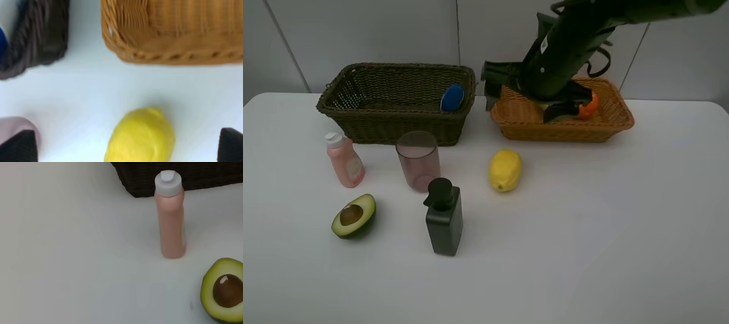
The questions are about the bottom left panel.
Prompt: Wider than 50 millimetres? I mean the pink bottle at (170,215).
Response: No

